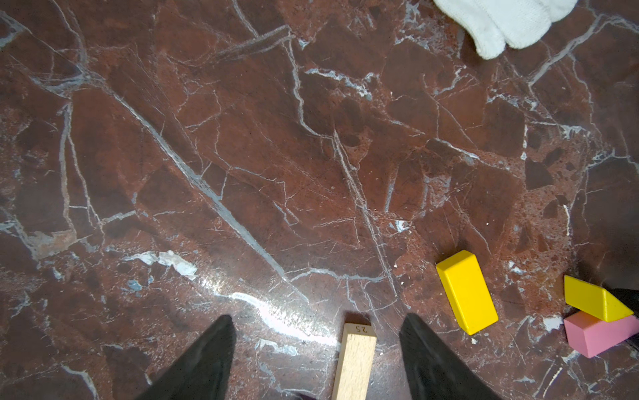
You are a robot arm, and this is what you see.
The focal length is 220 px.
> How far apart sideways are the gripper tips and the yellow block at 458,270, and in what direction?
right 4.5 inches
> I need the distance from the fingertips to the pale tan wooden block at 358,338.
4.2 inches
> How deep is the yellow block at 458,270 relative to the fingertips, in the gripper's pointing direction?
3.0 inches
